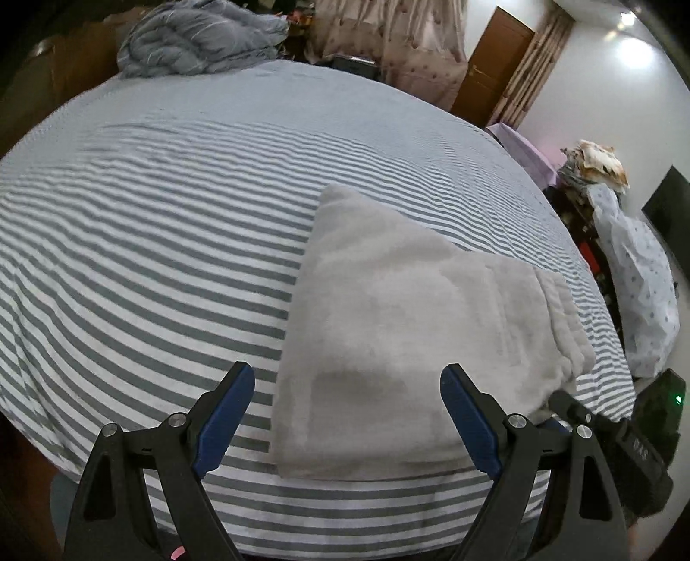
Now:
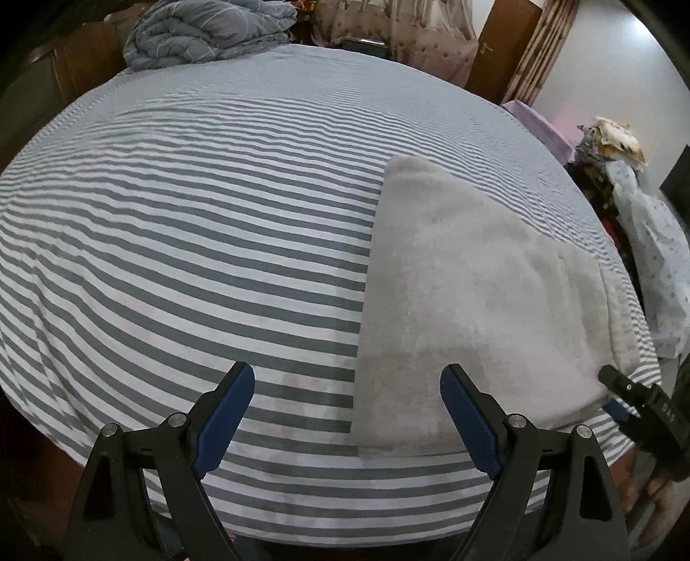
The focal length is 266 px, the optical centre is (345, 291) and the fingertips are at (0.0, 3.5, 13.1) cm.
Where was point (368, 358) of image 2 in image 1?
[286, 383]
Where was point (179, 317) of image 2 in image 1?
[131, 336]
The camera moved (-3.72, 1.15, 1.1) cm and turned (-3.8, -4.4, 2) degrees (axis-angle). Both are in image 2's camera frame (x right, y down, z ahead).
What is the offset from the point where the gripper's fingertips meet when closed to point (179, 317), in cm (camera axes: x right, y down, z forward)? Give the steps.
In image 1: (131, 336)
Lens distortion: too large to triangulate
Depth ≈ 15.6 cm
Right of the camera ≈ -11.4 cm
Down from the camera ≈ 1.8 cm
From the fingertips = (right, down, depth) - fingertips = (-11.4, 1.8, 15.6) - (0.0, 3.5, 13.1) = (-11.4, -1.7, 2.5) cm
Is that point where the fingertips would close? no
